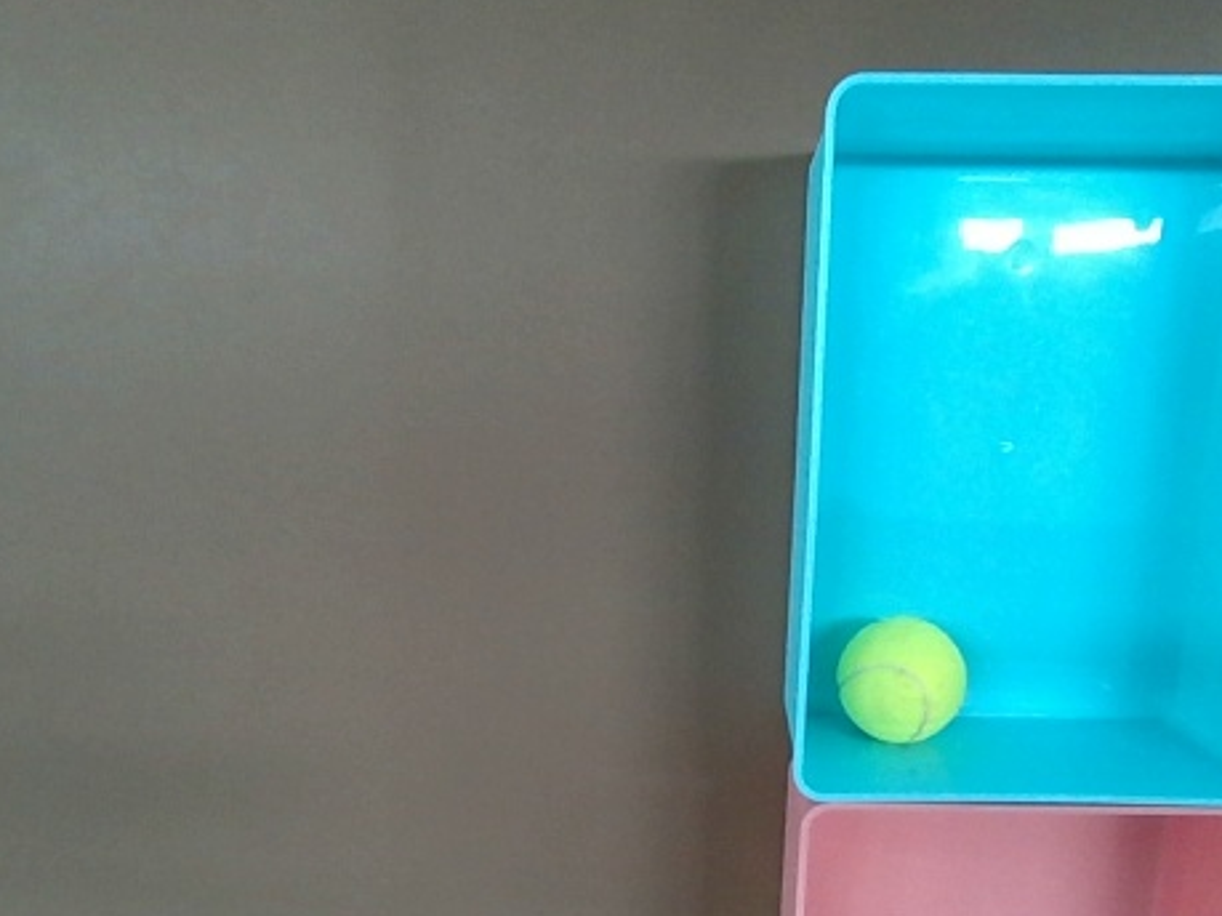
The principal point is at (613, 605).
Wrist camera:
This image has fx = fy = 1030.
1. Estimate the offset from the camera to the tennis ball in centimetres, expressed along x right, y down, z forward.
(14.5, 3.1, 52.0)
